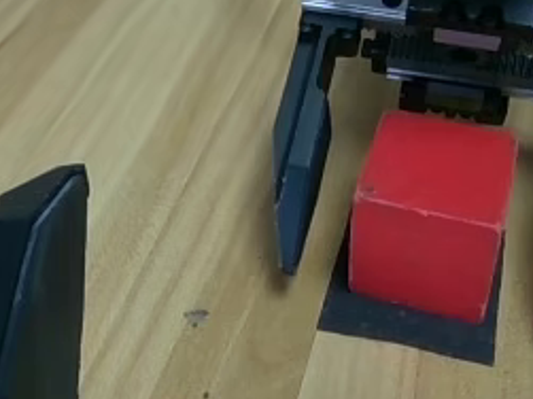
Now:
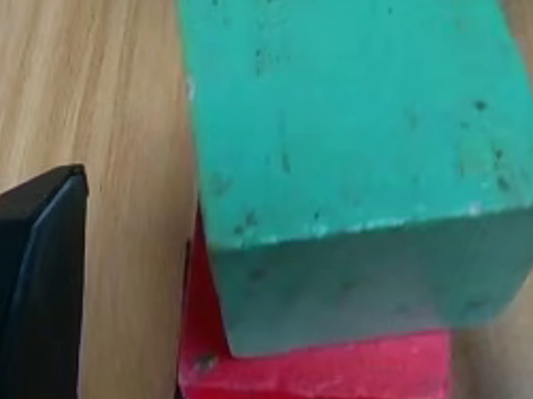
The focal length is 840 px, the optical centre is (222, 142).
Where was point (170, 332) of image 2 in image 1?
[336, 241]
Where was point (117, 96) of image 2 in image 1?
hidden
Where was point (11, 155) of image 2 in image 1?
[251, 141]
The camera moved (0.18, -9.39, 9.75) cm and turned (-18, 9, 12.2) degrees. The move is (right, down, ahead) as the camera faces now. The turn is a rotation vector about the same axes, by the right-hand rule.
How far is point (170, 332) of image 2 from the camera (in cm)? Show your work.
In image 1: (336, 241)
Lens distortion: small
Corrected for the turn = (336, 241) rotated by (18, -9, -12.2) degrees = (194, -36)
Parallax in y = -36 − 332 = -368 px
Pixels from centre = -36 − 142 = -178 px
Depth = (focal length × move down − pixels from centre × move ahead) / parallax = (840 × (-9.39) − (-178) × 9.75) / (-368) = (-7887.6 − (-1735.5)) / (-368) = -6152.1 / (-368) = 16.7 cm
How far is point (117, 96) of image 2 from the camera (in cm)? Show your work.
In image 1: hidden, so can't triangulate
Depth ≈ 19.6 cm
